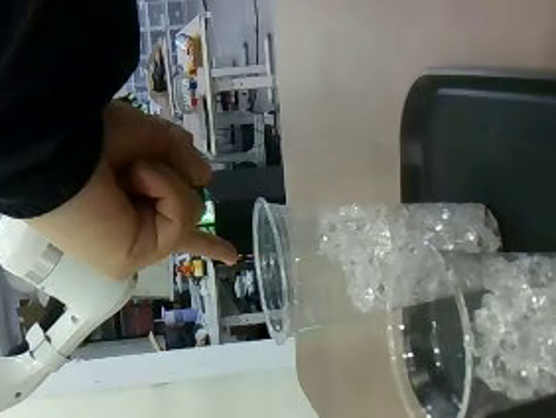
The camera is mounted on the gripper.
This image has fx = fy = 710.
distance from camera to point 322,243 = 46 cm.
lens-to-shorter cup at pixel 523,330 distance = 29 cm.
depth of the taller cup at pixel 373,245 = 42 cm.
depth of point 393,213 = 44 cm.
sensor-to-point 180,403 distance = 186 cm.
